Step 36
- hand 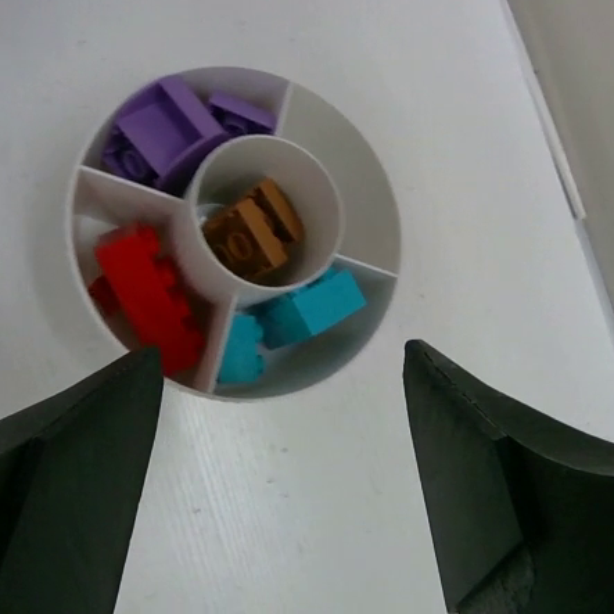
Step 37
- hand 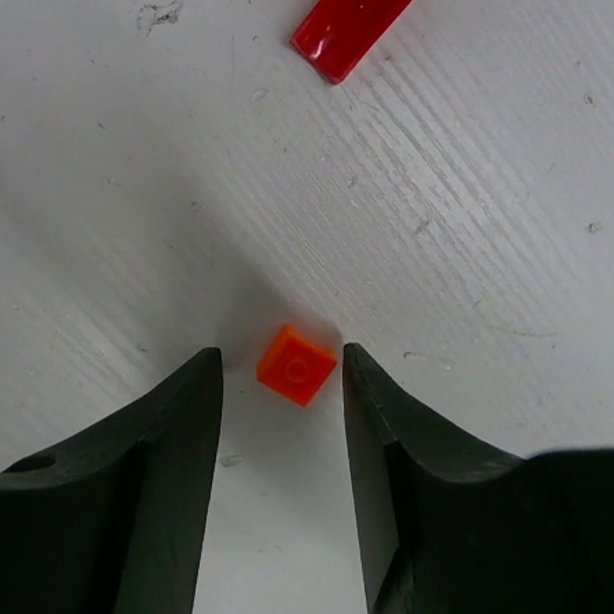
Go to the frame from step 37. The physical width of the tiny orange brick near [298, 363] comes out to 0.018 metres.
